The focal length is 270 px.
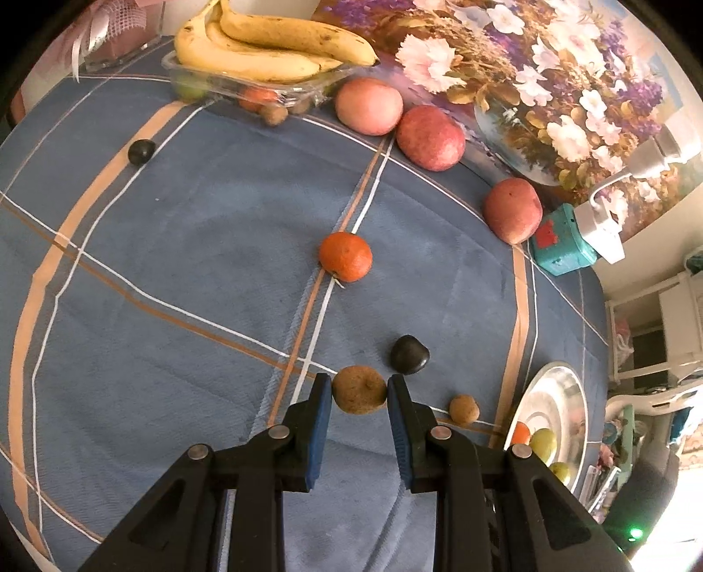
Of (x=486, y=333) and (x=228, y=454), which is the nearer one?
(x=228, y=454)

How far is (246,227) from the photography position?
18.1 cm

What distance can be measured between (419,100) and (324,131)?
13.4 cm

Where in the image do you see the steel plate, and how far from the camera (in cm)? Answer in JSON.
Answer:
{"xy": [558, 387], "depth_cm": 27.1}

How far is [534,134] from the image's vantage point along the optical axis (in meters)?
0.24

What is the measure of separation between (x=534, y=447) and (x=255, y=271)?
321 millimetres

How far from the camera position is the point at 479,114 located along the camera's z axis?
0.802 ft

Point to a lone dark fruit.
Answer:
[141, 152]

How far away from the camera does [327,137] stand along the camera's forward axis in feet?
0.76

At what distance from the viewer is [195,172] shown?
0.17 m

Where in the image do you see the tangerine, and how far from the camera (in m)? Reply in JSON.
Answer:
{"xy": [345, 256], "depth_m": 0.175}

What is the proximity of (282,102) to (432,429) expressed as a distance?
26.1 cm

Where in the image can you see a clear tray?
(246, 84)

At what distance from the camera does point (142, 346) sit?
135mm

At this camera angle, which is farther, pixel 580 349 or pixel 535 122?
pixel 580 349

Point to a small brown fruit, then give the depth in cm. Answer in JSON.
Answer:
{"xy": [359, 390], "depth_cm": 12.2}

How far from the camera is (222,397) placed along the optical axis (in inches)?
5.88

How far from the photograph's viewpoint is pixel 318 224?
203 mm

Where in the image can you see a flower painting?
(549, 79)

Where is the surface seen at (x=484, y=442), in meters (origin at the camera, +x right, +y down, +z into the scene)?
(0.125, 0.129, 0.216)

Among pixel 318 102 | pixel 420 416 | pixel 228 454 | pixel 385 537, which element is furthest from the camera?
pixel 318 102

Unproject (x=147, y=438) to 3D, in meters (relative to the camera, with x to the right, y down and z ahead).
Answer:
(-0.134, 0.083, 0.121)

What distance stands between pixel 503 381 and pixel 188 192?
1.102 ft
